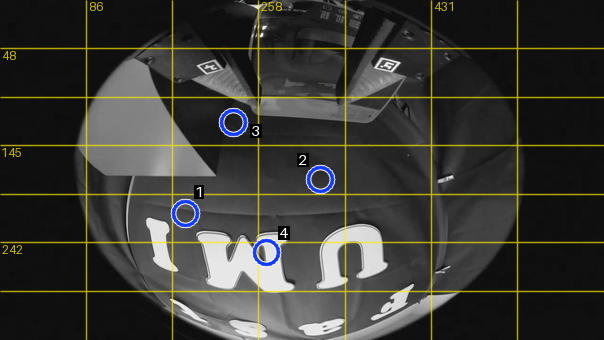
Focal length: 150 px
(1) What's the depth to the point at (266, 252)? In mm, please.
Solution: 467
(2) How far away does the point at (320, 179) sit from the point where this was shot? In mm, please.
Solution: 619
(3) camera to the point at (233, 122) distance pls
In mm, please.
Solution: 678
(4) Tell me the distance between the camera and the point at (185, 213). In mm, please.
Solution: 474
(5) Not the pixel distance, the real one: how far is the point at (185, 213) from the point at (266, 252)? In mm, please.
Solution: 366
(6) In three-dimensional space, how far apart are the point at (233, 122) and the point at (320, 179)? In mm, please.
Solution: 510
